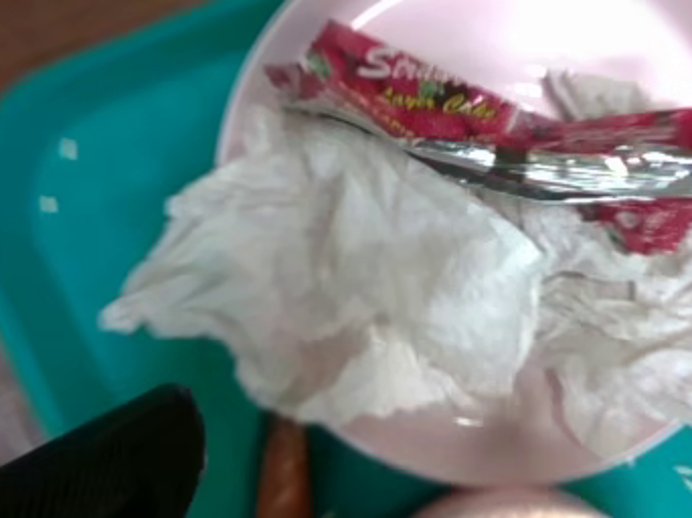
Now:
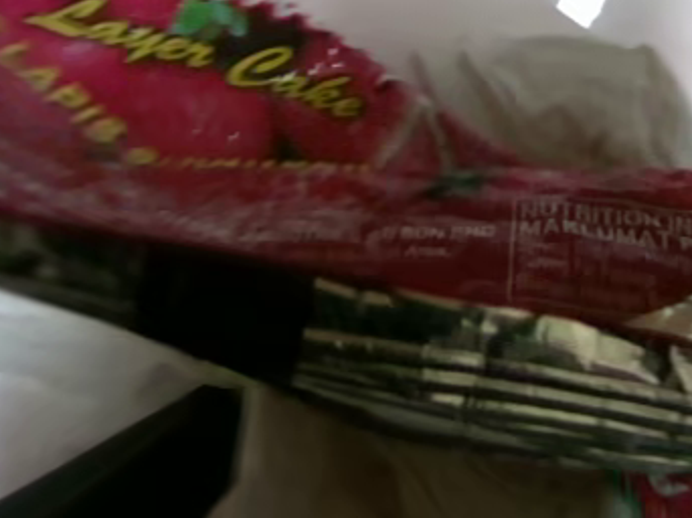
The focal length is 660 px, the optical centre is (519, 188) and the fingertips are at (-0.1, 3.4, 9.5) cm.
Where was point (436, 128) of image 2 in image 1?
[526, 116]
